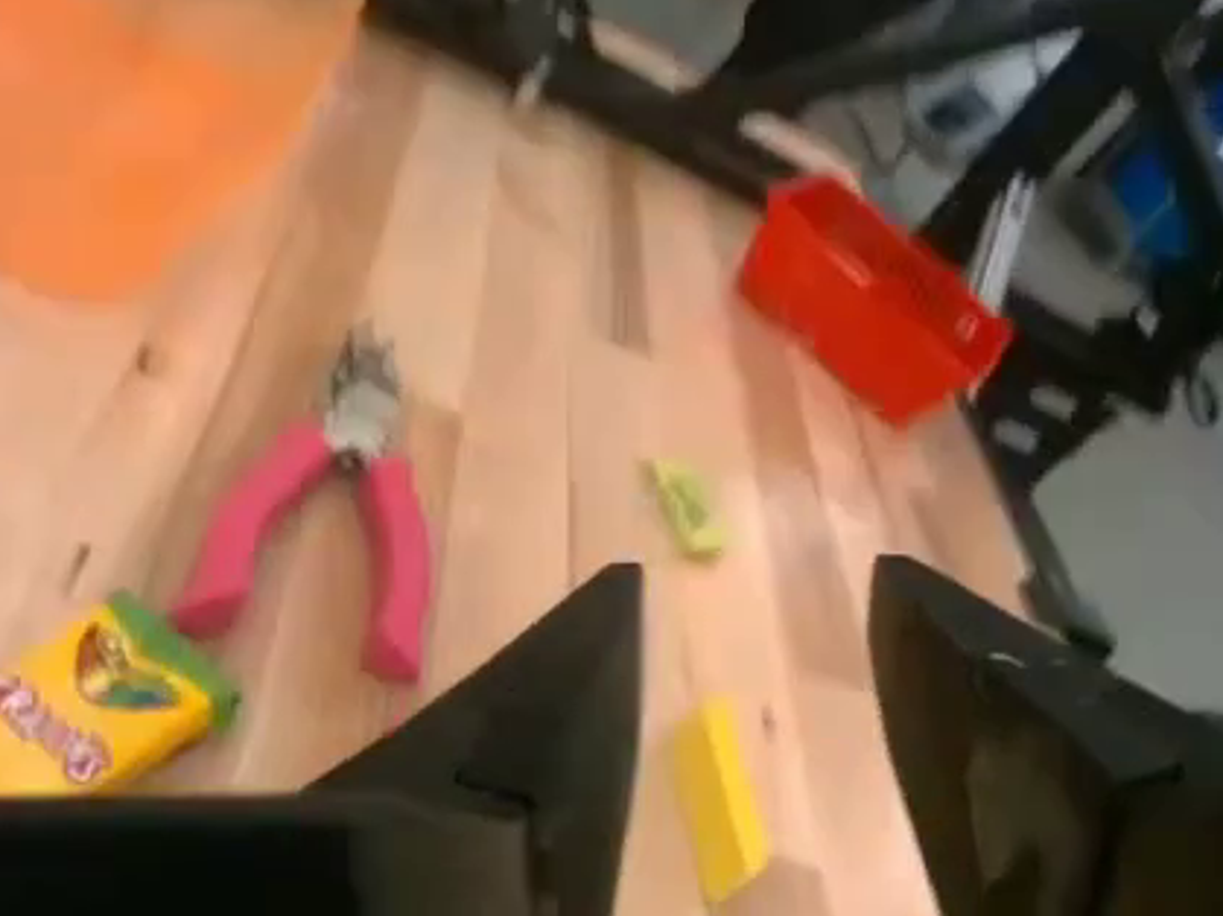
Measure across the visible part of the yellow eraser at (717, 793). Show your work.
True size ≈ 5.2 cm
Opposite edges: (697, 709), (741, 888)
Size in the image = √((741 - 697)² + (888 - 709)²) = 184 px
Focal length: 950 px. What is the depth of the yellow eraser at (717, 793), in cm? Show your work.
Distance = focal length × true size / size in the image = 950 × 5.2 / 184 = 26.8 cm
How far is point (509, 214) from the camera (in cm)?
45.8
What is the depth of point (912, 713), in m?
0.092
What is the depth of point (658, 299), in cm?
48.1
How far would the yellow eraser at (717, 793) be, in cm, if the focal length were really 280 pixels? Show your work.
Distance = focal length × true size / size in the image = 280 × 5.2 / 184 = 7.9 cm
